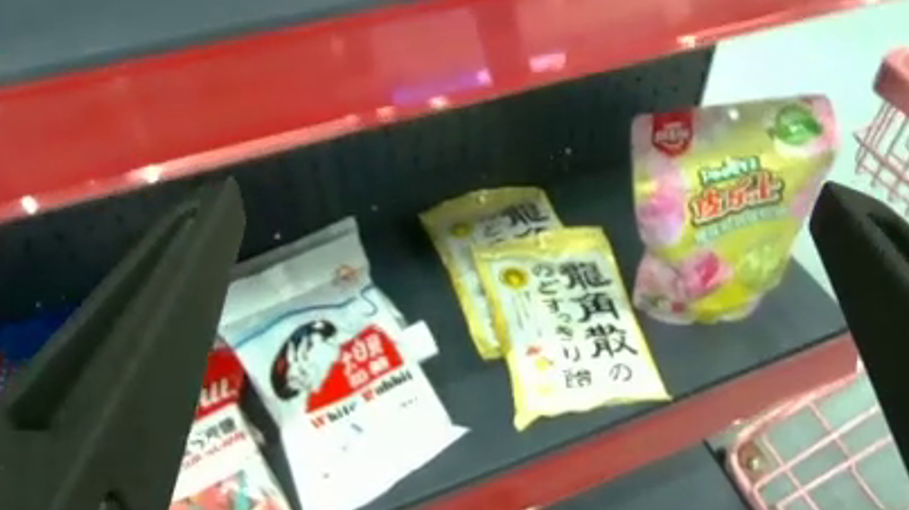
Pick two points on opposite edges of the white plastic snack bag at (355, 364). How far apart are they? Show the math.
Real size ≈ 14.2 cm
Opposite edges: (267, 405), (427, 332)
Size in the image = sqrt((427 - 267)^2 + (405 - 332)^2) = 176 px
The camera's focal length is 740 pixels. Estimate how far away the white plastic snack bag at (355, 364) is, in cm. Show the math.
Distance from the camera = focal length * real size / size in the image = 740 * 14.2 / 176 = 59.7 cm
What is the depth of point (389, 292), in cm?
69.3
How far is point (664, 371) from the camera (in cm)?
63.7
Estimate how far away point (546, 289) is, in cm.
66.4
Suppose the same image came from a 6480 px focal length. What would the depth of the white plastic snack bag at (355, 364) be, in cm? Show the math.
Distance from the camera = focal length * real size / size in the image = 6480 * 14.2 / 176 = 522.8 cm
